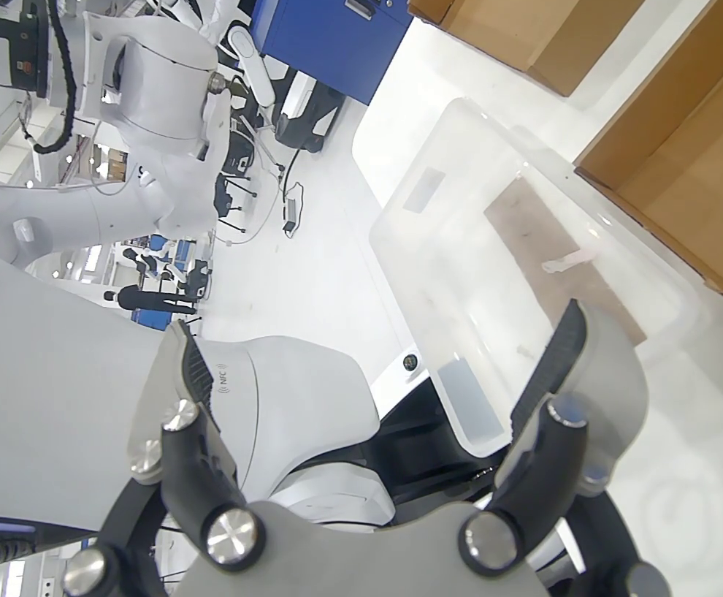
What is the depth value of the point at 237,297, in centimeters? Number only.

332.5

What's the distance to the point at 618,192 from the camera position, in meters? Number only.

0.300

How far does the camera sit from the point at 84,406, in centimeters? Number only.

29.4

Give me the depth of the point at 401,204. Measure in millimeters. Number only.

437

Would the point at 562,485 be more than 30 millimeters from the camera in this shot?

yep

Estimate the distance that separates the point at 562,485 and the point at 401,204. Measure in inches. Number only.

15.9

